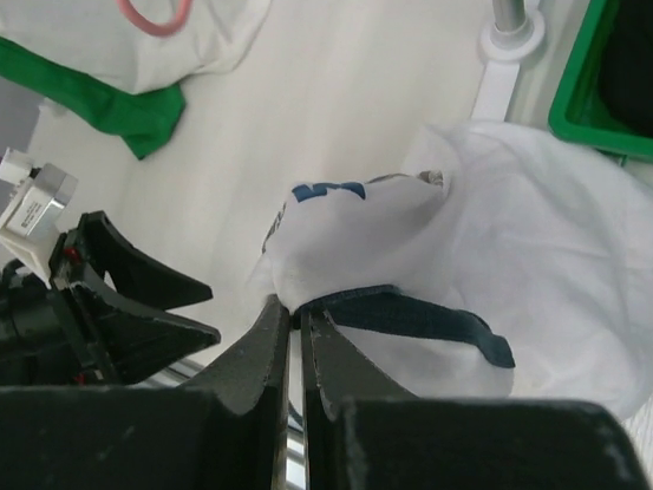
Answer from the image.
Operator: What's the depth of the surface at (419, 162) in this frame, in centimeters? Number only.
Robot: 44.1
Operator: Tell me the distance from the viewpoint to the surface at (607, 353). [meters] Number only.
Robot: 0.378
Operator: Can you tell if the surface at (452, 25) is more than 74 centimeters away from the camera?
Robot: no
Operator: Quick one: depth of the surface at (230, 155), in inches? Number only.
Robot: 21.5
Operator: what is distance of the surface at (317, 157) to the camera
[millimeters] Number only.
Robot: 503
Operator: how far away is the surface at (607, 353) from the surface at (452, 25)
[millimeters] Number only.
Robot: 338
